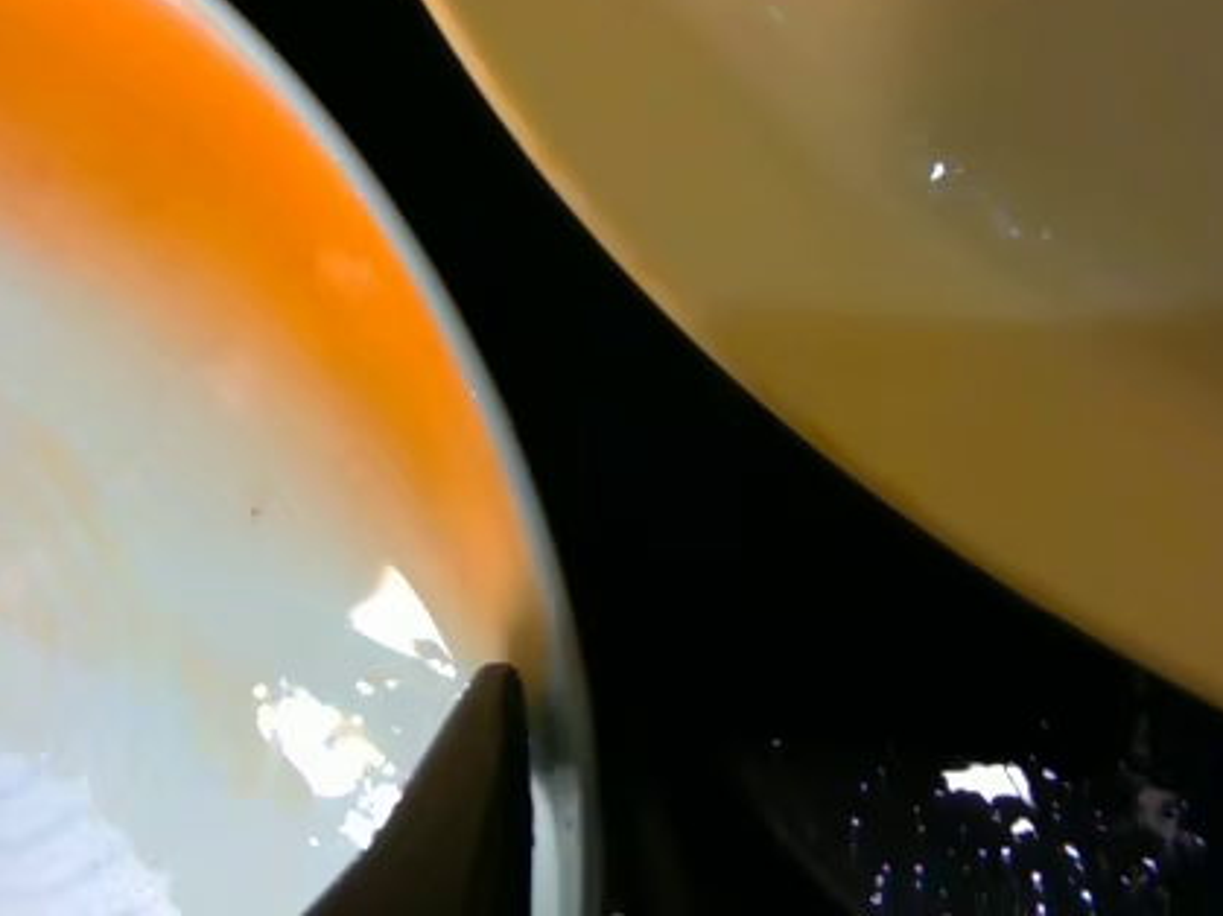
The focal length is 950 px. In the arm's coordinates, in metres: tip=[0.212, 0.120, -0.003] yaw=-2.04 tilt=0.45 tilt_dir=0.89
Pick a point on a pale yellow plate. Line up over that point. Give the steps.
Pale yellow plate: at (973, 123)
Where the gripper would land: (555, 718)
Error right in the picture ≈ 0.031 m
Error up in the picture ≈ 0.061 m
Picture right, in the arm's axes = (cos(yaw), sin(yaw)) = (cos(-2.04), sin(-2.04)) = (-0.452, -0.892)
Picture up, in the arm's axes = (-sin(yaw), cos(yaw)) = (0.892, -0.452)
Move = error right × picture right + error up × picture up = 0.031 × (-0.452, -0.892) + 0.061 × (0.892, -0.452) = (0.040, -0.055) m
New position = tip + move = (0.212, 0.120) + (0.040, -0.055) = (0.252, 0.065) m
Length of the move = √(0.040² + (-0.055)²) = 0.068 m
Lined up before the move (within 0.02 m)? 0.068 ≥ 0.02, so no
